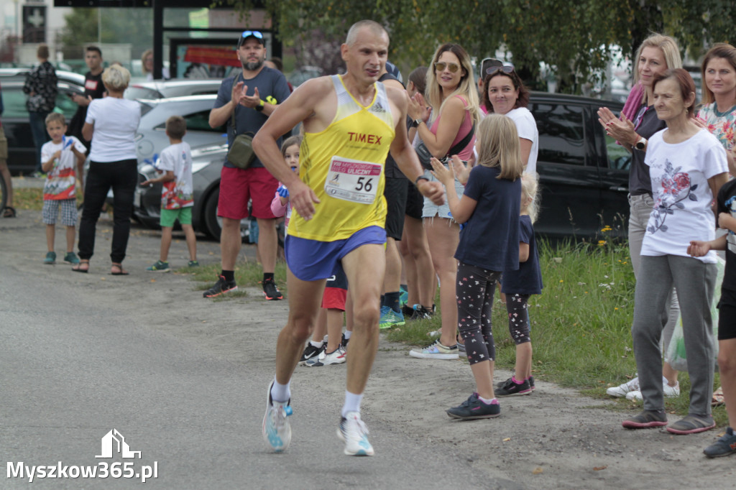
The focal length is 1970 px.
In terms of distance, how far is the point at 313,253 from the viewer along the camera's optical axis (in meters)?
9.94

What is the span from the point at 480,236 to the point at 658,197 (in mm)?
1104

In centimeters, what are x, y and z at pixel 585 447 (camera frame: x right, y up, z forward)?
(111, -104, 1010)

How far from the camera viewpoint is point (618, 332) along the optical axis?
595 inches

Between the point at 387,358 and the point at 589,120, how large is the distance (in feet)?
21.6

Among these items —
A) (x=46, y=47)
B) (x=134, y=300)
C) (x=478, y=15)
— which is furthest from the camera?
(x=46, y=47)

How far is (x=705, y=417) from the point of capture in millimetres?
10484

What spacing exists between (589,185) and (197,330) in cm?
511

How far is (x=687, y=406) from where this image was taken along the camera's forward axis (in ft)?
37.1

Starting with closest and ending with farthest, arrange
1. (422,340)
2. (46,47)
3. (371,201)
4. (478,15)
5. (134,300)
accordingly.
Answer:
(371,201) < (422,340) < (134,300) < (478,15) < (46,47)

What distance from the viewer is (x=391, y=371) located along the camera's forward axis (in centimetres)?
1350

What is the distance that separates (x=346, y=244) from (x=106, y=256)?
14498mm

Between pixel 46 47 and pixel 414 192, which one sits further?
pixel 46 47

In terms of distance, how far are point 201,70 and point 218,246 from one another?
1224cm

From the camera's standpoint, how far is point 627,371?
42.3ft

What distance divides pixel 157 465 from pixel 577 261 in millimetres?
9764

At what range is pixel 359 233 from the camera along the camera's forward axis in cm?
991

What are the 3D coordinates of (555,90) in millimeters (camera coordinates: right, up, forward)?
(3025, 2491, 31875)

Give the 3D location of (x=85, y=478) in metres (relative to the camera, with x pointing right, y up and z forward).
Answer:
(-1.30, -1.08, 9.09)

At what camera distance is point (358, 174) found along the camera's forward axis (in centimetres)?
985

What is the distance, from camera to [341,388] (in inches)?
503

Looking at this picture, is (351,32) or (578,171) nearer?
(351,32)
